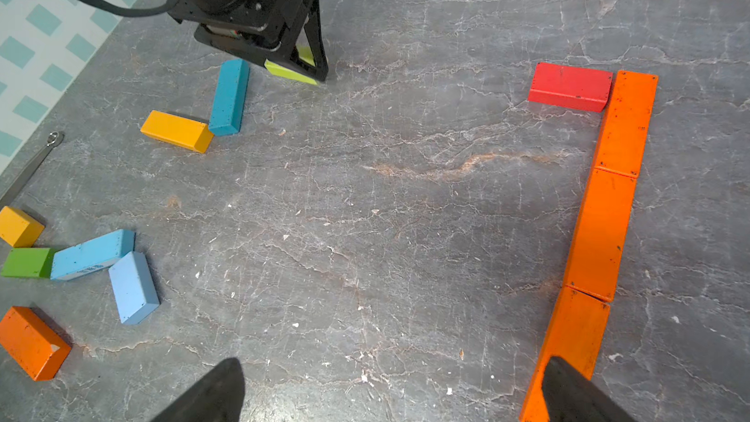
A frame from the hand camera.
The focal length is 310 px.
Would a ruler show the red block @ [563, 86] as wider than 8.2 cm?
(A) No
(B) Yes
A
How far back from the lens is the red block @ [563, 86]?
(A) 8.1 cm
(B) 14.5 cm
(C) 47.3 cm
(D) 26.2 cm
D
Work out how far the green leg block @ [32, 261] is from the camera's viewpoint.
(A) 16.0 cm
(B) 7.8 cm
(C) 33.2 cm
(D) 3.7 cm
C
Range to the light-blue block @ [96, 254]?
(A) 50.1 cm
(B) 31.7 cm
B
